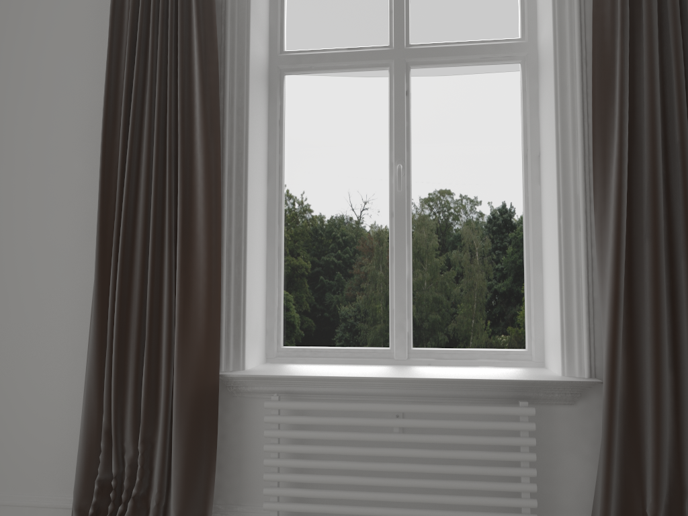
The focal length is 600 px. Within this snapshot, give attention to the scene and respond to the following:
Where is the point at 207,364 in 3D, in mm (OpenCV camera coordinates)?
(-464, 361, 2020)

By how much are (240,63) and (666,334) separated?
68.8 inches

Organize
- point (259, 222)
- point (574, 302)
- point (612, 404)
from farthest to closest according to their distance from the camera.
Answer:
point (259, 222), point (574, 302), point (612, 404)

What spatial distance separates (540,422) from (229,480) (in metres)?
1.10

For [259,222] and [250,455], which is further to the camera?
[259,222]

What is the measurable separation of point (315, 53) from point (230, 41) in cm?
42

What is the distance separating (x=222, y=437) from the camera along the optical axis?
7.00 ft

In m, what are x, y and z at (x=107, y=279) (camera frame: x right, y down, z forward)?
(-0.84, 0.08, 2.12)

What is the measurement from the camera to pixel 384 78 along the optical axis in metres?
2.52

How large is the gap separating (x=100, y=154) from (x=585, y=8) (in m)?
1.79

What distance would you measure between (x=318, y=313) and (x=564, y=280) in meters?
0.98

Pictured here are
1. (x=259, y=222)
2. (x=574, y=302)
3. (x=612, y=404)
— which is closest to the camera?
(x=612, y=404)

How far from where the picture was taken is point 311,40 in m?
2.57

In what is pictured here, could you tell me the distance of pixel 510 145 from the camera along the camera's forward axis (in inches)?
95.6

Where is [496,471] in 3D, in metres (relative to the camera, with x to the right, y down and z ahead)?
(0.49, 0.68, 1.89)

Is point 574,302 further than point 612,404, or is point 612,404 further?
point 574,302

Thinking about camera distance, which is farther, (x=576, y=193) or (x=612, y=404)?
(x=576, y=193)

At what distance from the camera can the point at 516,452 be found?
1899 millimetres

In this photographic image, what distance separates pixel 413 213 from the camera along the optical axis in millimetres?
2461

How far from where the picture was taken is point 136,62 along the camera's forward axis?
2.14m

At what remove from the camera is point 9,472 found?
7.32 ft

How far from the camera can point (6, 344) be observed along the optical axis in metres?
2.27

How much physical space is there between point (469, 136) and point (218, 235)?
1.11 m
